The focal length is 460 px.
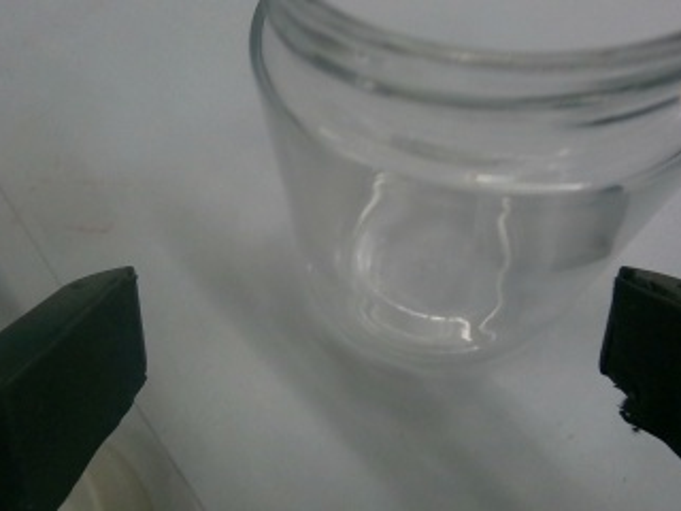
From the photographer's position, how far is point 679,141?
0.593 feet

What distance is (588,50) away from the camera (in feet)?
0.687

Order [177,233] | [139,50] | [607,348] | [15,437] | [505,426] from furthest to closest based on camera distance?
[139,50]
[177,233]
[505,426]
[607,348]
[15,437]

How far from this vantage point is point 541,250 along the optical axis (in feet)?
0.512

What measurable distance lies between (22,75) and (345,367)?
0.220 meters

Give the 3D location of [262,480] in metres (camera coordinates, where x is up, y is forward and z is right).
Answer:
(-0.062, 0.126, -0.021)

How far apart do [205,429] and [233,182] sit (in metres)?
0.094

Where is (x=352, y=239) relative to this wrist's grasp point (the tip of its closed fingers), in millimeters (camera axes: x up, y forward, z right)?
(12, 53, -2)

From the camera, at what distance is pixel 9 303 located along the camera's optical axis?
15.9 cm

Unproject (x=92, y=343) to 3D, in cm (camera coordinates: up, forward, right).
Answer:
(-1.3, 6.7, -3.7)

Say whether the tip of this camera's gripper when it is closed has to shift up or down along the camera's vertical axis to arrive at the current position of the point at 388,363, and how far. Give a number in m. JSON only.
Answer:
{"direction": "down", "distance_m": 0.026}

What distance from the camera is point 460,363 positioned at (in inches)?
5.51

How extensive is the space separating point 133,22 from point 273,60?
9.0cm

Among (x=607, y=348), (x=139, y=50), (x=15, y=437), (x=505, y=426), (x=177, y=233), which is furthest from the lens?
(x=139, y=50)

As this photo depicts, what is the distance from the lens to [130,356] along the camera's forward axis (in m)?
0.079

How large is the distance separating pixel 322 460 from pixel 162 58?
202mm

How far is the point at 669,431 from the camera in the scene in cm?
7.8

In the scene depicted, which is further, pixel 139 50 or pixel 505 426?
pixel 139 50

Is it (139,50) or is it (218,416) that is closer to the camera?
(218,416)

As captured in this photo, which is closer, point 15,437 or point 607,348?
point 15,437

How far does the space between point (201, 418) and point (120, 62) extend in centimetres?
18.4

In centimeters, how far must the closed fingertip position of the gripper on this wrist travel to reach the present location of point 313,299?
4.5

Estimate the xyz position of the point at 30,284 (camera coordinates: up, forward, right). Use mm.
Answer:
(-10, 163, -112)

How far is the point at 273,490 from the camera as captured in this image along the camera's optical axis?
125mm

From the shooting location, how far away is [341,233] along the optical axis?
0.167m

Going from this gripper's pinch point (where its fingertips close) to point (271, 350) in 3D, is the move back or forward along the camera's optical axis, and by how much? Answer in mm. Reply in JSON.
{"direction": "forward", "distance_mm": 33}
